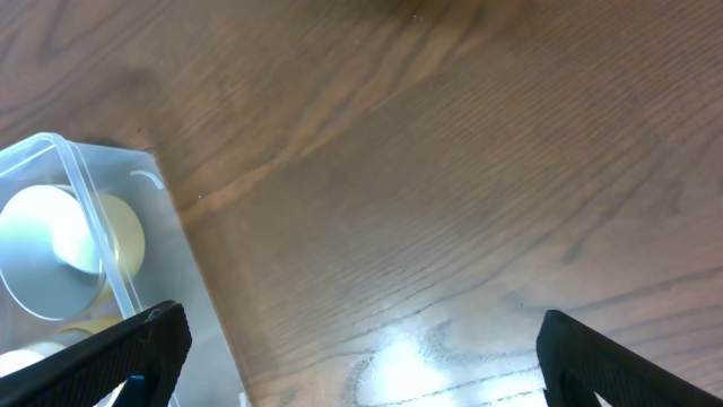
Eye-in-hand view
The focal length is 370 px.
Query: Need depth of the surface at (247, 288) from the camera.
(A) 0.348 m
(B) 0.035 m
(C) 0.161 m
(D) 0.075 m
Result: A
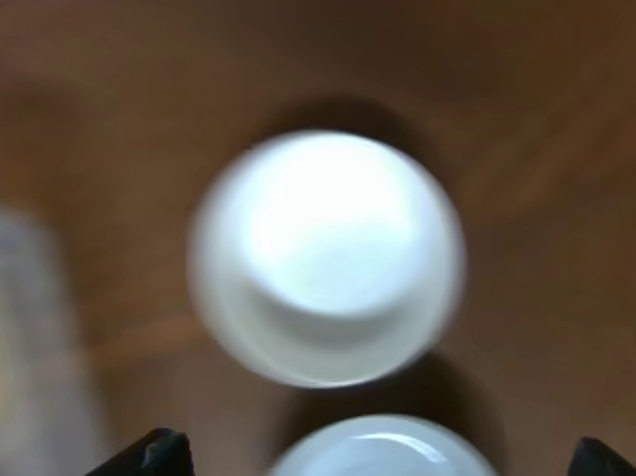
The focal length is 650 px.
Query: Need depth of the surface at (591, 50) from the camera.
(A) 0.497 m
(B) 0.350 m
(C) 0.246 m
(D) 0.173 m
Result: B
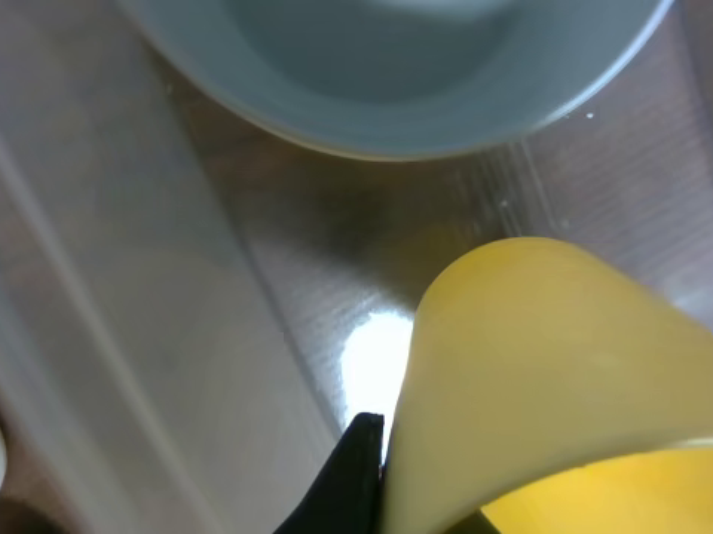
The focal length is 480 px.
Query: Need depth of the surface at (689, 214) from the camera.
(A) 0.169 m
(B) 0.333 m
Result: A
